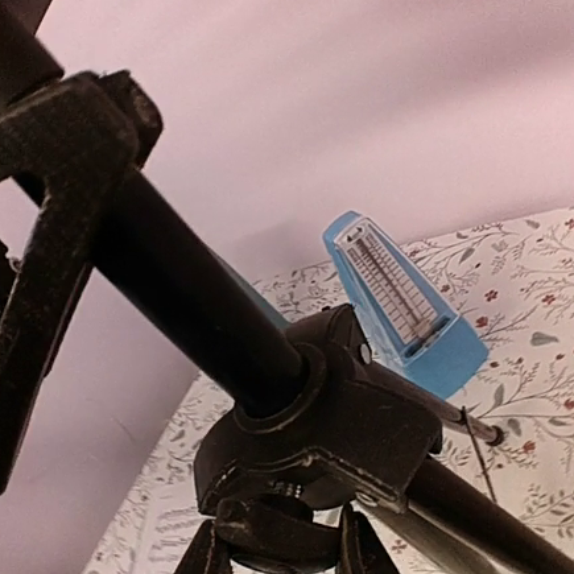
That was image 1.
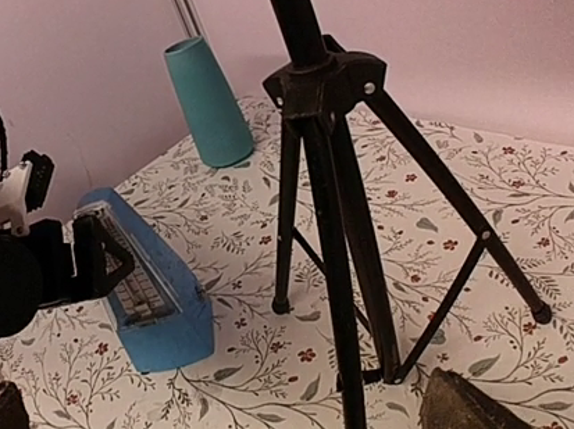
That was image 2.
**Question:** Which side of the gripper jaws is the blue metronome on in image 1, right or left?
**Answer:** Right.

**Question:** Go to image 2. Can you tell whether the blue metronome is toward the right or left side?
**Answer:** Left.

